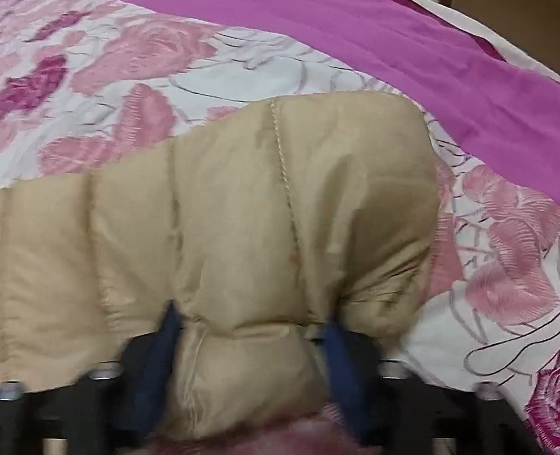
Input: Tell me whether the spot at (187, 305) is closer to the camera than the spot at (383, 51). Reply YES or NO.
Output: YES
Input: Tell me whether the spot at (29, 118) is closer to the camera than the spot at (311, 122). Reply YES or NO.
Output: NO
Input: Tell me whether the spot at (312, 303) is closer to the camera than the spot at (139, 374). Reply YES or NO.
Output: NO
